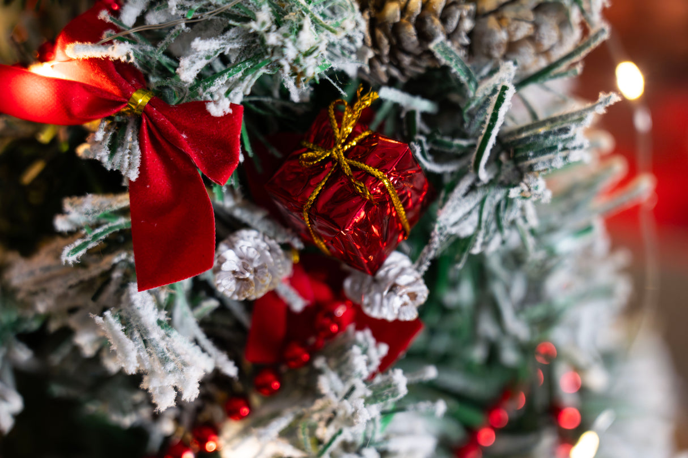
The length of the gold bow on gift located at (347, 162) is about 3 centimetres.
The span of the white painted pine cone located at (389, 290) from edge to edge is 2 centimetres.
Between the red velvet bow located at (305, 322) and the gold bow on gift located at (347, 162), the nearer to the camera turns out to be the gold bow on gift.
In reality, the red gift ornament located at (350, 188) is 3 centimetres wide.
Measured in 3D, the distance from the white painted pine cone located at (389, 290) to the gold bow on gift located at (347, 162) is 3 centimetres.
